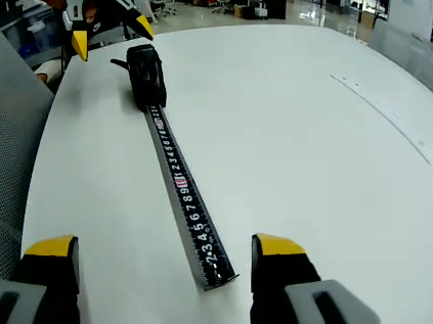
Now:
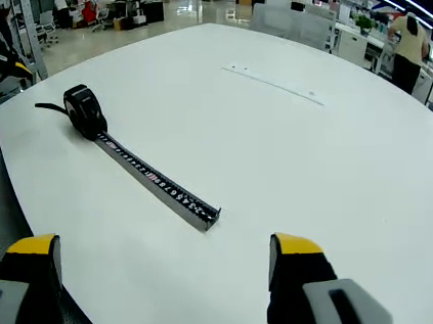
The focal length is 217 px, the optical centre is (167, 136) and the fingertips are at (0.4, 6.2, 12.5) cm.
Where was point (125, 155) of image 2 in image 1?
[166, 142]
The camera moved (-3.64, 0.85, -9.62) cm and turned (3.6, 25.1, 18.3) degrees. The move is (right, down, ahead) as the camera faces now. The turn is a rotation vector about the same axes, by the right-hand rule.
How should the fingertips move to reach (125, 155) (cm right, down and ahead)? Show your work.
Same point in image 1: (166, 142)
Lens distortion: small
Corrected for the turn = (166, 142) rotated by (-3.6, -25.1, -18.3) degrees = (70, 173)
Parallax in x = 70 − 125 = -55 px
Pixels from centre = 70 − 167 = -97 px
Depth = (focal length × move right − pixels from centre × move ahead) / parallax = (217 × (-3.64) − (-97) × (-9.62)) / (-55) = (-789.88 − 933.14) / (-55) = -1723.02 / (-55) = 31.3 cm
Right of the camera ≈ -6.2 cm
Down from the camera ≈ 2.8 cm
Offset = (right, down, depth) − fingertips = (-6.2, 2.8, 31.3) − (0.4, 6.2, 12.5) = (-6.6, -3.4, 18.8) cm
Between the fingers? no
